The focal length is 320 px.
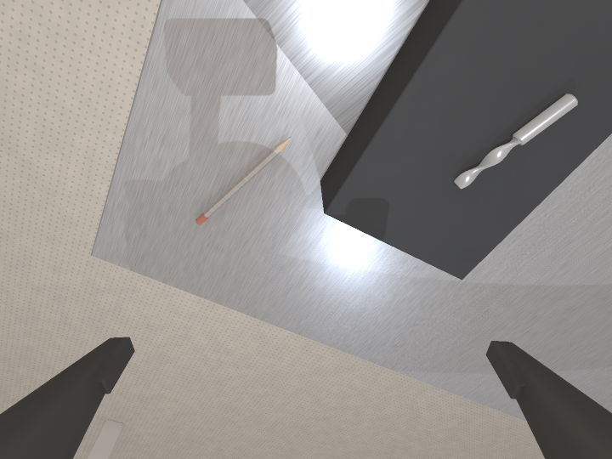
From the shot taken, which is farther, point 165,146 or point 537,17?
point 165,146

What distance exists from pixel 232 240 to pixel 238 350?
1.557 meters

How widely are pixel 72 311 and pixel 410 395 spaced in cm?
190.5

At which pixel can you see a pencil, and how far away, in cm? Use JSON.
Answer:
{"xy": [241, 182], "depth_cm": 29.1}

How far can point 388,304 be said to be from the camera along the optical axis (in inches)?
14.95

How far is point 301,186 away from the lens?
301 mm

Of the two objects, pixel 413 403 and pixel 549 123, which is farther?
pixel 413 403

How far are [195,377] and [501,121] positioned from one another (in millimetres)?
2021

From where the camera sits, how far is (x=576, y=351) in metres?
0.426

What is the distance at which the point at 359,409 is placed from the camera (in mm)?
2020

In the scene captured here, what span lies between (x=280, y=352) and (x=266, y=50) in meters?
1.692

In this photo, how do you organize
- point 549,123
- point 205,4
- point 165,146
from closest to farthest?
1. point 549,123
2. point 205,4
3. point 165,146

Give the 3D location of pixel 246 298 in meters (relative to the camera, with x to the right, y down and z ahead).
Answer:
(-0.069, 0.080, 0.373)

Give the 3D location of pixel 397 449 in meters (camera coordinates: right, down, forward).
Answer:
(0.649, 1.560, 2.284)

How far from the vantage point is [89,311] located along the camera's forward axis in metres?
1.564

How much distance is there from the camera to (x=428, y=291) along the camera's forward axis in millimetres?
370

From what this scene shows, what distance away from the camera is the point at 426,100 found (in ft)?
0.660

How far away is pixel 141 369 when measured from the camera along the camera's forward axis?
1.798 metres

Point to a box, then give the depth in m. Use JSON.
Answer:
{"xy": [468, 114], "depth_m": 0.206}
